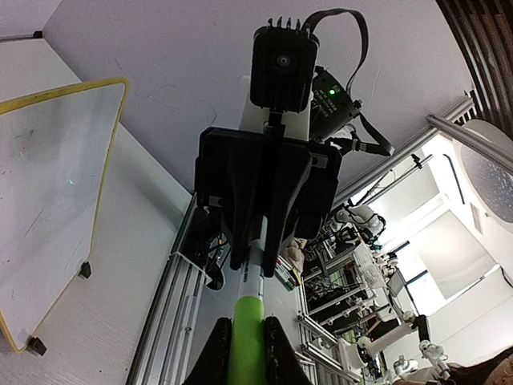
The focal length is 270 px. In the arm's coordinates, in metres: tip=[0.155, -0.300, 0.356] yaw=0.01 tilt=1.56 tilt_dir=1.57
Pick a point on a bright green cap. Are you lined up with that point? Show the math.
Bright green cap: pixel (247, 337)
Where the gripper would land if lowered straight down: below the image
Gap right in the image ≈ -0.010 m
Gap up in the image ≈ -0.014 m (measured in the arm's xy plane; from this camera angle, the point appears above the landing spot)
Image right, in the arm's axes = (cos(yaw), sin(yaw)) = (cos(0.01), sin(0.01)) = (1.000, 0.010)
Image up, in the arm's axes = (-sin(yaw), cos(yaw)) = (-0.010, 1.000)
Move = gap right × image right + gap up × image up = -0.010 × (1.000, 0.010) + (-0.014) × (-0.010, 1.000) = (-0.010, -0.014) m
Goal = tip + move = (0.155, -0.300) + (-0.010, -0.014) = (0.145, -0.314) m
Distance to move = √((-0.010)² + (-0.014)²) = 0.017 m
Lined up (within 0.02 m)? 0.017 < 0.02, so yes
